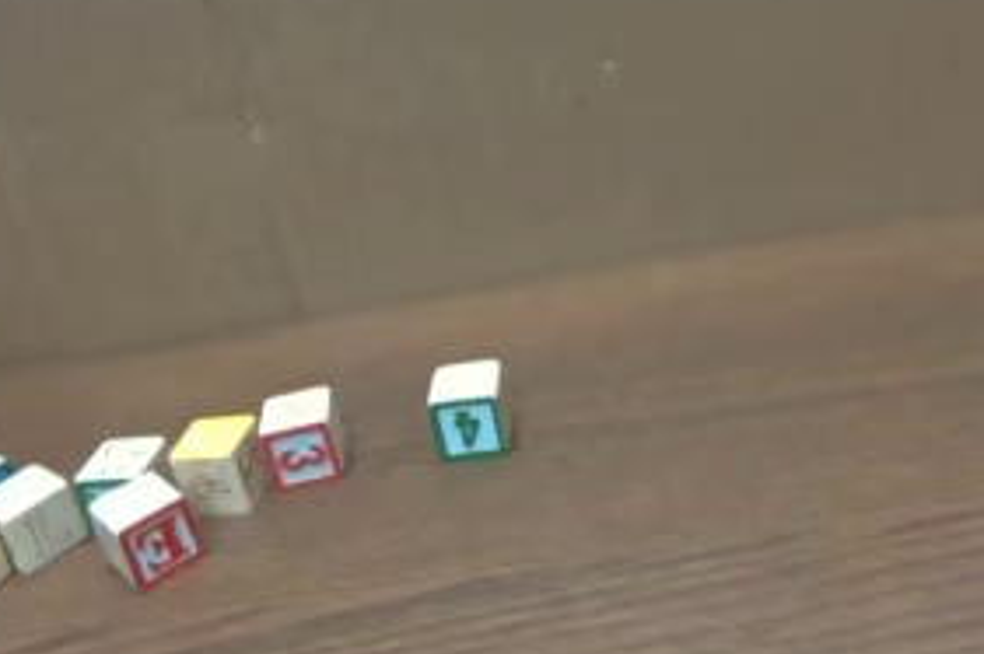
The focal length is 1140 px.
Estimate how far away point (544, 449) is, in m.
0.48
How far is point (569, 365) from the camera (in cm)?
54.3
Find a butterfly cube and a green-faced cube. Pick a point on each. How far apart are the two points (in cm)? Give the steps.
Butterfly cube: at (141, 512), depth ≈ 43.9 cm
Green-faced cube: at (467, 417), depth ≈ 47.6 cm
Gap in the image plane ≈ 12.9 cm
Depth gap = 47.6 − 43.9 = 3.7 cm
Distance = √(gap in the image plane² + depth gap²) = √(12.9² + 3.7²) = 13.4 cm
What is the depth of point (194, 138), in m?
0.61
